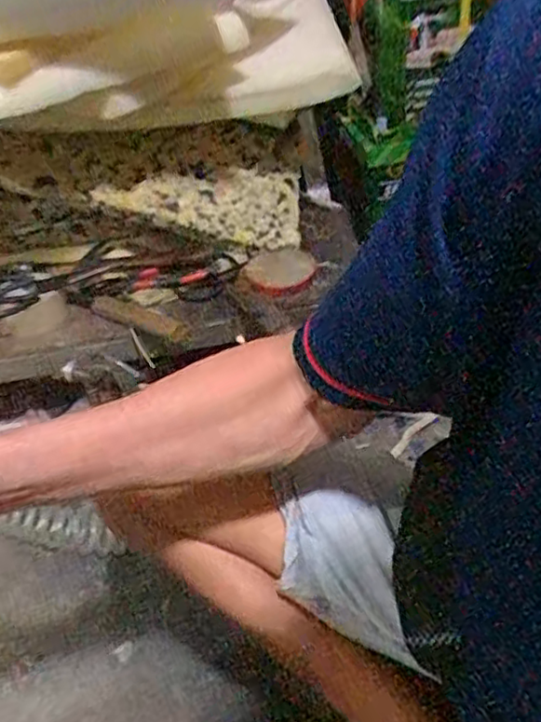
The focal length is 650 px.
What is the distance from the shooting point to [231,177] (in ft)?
3.441

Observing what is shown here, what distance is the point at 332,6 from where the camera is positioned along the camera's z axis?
3.500 ft

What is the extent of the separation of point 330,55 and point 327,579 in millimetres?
901

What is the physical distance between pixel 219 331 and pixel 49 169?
33.1 cm

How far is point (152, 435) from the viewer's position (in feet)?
1.350

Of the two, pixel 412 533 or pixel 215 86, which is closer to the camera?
pixel 412 533

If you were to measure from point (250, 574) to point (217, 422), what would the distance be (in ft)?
0.586

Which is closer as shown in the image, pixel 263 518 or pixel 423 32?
pixel 263 518

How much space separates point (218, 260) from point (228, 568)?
1.847ft

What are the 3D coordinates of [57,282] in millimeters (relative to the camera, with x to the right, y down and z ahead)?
(-305, -112, 924)

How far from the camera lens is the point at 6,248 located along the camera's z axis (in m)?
1.025

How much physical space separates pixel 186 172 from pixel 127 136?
0.132m

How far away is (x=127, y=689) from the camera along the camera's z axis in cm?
71.2

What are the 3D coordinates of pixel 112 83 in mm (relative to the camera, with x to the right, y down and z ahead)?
(-193, -338, 801)

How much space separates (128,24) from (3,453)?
704 millimetres

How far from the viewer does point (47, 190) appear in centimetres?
95.3

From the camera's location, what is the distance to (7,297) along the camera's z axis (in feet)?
3.012

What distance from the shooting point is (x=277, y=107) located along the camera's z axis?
3.289 ft

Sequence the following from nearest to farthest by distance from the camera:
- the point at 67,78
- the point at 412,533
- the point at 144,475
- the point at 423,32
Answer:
the point at 144,475 → the point at 412,533 → the point at 67,78 → the point at 423,32

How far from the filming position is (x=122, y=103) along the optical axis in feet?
2.726

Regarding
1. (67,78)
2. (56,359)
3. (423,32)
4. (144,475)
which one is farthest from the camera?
(423,32)

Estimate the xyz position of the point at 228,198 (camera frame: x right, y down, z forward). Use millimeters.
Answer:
(-66, -254, 1033)

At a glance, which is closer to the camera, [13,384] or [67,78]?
[67,78]
